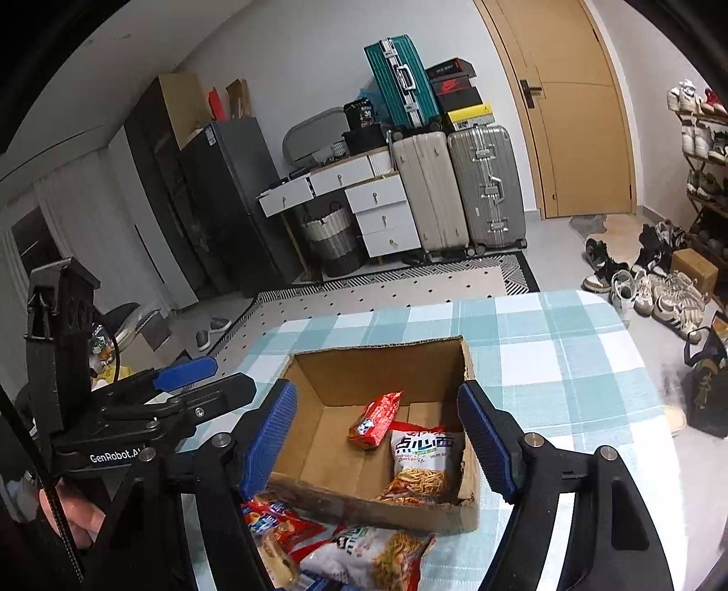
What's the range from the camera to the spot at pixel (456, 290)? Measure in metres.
1.330m
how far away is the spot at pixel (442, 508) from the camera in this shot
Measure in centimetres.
13.0cm
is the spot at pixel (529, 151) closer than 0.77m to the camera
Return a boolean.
false
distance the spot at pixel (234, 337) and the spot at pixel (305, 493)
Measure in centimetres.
179.4cm
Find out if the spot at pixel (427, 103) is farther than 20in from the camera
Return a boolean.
true
